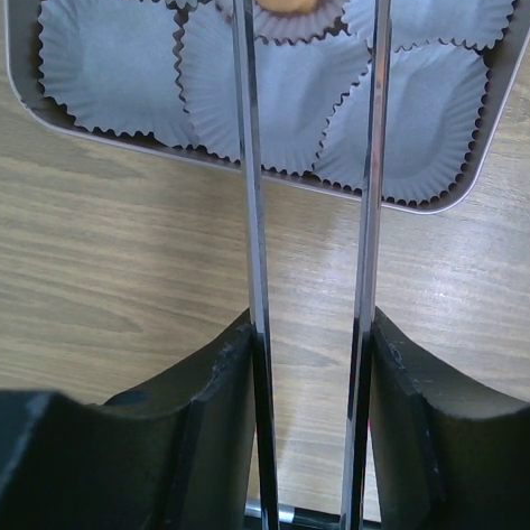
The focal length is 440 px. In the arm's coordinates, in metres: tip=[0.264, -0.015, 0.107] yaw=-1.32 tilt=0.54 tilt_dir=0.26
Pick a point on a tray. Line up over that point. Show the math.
Tray: pixel (504, 58)
Spot straight below the gripper: (315, 236)
Error right in the picture ≈ 0.077 m
Error up in the picture ≈ 0.084 m
Picture right, in the arm's axes = (cos(yaw), sin(yaw)) = (cos(-1.32), sin(-1.32)) = (0.248, -0.969)
Picture up, in the arm's axes = (-sin(yaw), cos(yaw)) = (0.969, 0.248)
Move = error right · picture right + error up · picture up = 0.077 · (0.248, -0.969) + 0.084 · (0.969, 0.248) = (0.100, -0.054) m
New position = tip + move = (0.264, -0.015) + (0.100, -0.054) = (0.364, -0.069) m
Distance to move = √(0.100² + (-0.054)²) = 0.114 m
Lined up before moving (within 0.02 m)? 0.114 ≥ 0.02, so no
